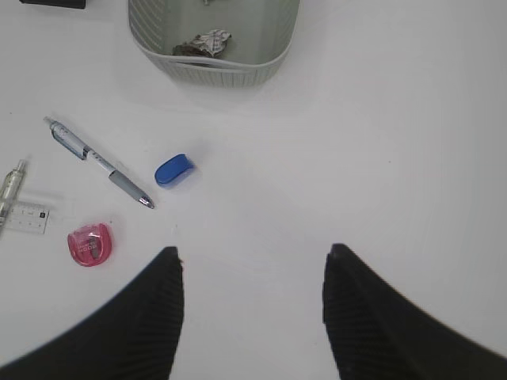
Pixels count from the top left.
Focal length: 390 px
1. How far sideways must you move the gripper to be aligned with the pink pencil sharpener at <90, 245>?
157 mm to the left
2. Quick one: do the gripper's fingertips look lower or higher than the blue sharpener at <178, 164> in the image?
Lower
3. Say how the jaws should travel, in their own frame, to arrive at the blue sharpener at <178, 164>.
68 mm to the left, 77 mm down, 261 mm forward
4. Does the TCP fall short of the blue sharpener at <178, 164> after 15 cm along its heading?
Yes
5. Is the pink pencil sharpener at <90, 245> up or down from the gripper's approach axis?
Down
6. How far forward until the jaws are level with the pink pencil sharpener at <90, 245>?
Roughly 231 mm
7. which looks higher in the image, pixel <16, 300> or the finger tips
The finger tips
